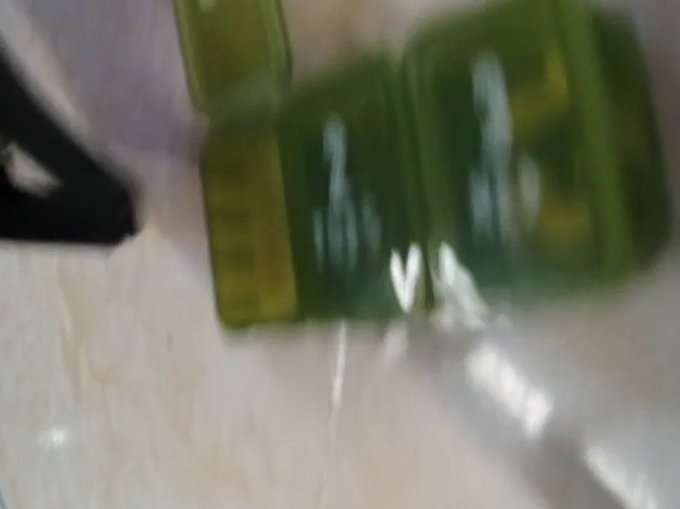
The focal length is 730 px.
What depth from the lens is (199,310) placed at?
0.610ft

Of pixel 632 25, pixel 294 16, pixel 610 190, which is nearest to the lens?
pixel 610 190

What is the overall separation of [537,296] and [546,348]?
0.100 ft

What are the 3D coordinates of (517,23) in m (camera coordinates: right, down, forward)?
(0.023, -0.029, 0.089)

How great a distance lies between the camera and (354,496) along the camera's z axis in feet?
0.481

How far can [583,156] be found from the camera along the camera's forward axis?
82 millimetres

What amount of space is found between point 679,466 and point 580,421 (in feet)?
0.056

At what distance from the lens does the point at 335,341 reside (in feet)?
0.494

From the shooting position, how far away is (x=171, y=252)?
19.6 centimetres

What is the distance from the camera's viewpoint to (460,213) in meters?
0.096

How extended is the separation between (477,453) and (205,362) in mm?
84

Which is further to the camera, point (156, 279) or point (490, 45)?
point (156, 279)

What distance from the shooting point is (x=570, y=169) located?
8.3cm

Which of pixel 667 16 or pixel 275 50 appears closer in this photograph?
pixel 667 16

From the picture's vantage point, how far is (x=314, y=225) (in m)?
0.118

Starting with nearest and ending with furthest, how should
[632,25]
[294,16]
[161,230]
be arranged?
[632,25] → [294,16] → [161,230]

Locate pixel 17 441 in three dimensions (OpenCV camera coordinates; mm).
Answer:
(-134, 78, 287)

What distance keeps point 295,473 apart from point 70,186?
3.22 inches

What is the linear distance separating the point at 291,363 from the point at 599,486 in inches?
2.92

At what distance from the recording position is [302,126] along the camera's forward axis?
12.0 cm

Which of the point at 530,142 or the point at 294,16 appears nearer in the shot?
the point at 530,142

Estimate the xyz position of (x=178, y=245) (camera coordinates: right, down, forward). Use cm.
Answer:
(-4.3, -0.2, 19.3)

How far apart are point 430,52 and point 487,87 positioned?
0.040 ft
